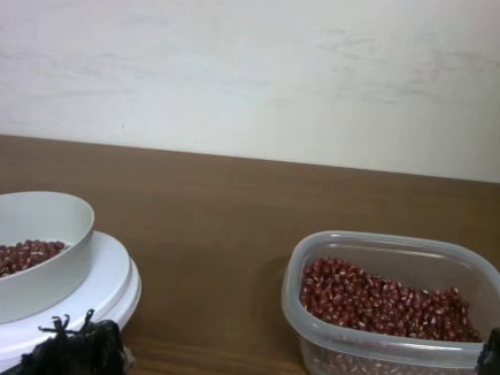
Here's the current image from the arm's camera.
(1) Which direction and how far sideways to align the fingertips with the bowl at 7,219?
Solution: left 25.2 cm
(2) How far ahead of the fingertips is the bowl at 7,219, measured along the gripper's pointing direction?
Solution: 20.2 cm
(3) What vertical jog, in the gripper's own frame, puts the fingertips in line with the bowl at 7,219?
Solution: down 6.6 cm
